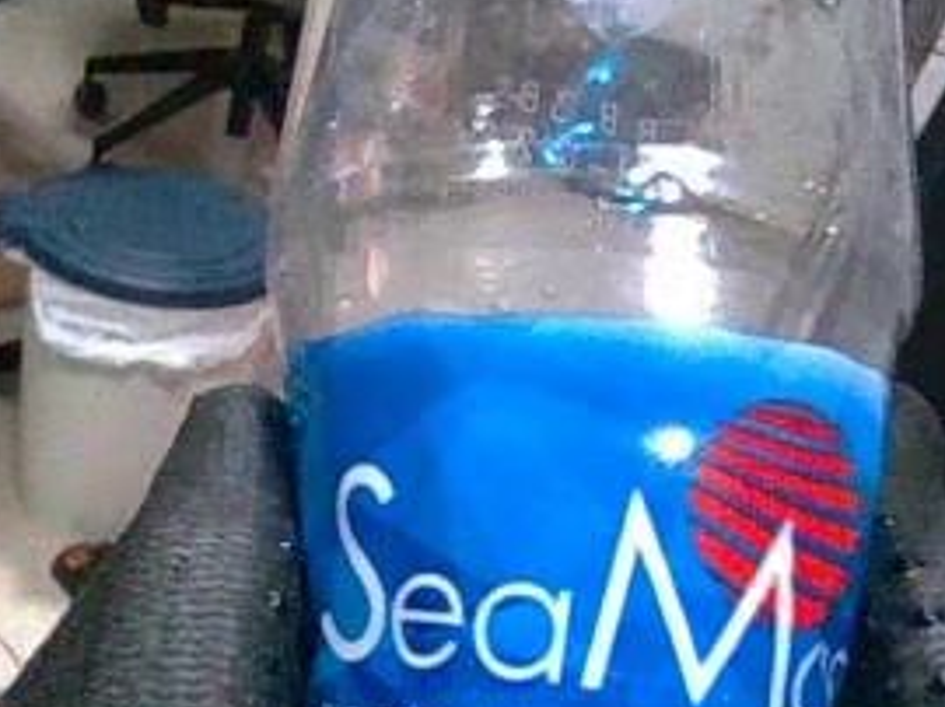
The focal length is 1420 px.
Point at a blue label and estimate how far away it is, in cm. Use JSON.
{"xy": [586, 530], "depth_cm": 6.7}
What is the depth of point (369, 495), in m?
0.071
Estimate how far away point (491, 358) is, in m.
0.070
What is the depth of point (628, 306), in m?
0.071
